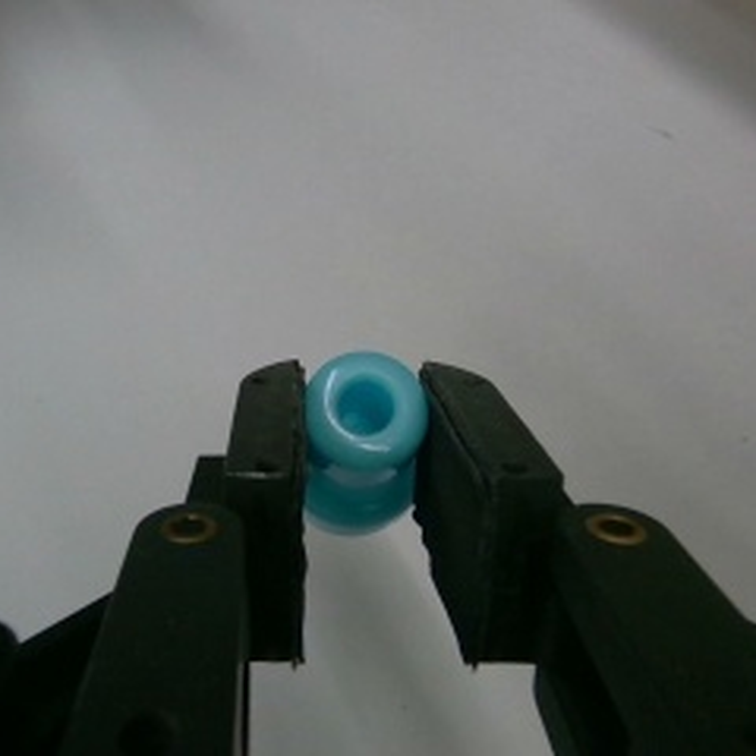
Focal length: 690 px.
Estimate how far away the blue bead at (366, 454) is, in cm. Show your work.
Real size ≈ 2.5 cm
Endpoints: (366, 354), (366, 530)
Size in pixels = 530 − 354 = 176 px
Depth = focal length × real size ÷ size in pixels = 690 × 2.5 ÷ 176 = 9.8 cm
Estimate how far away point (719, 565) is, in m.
0.14
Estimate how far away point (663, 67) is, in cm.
21.2
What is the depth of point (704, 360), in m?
0.17
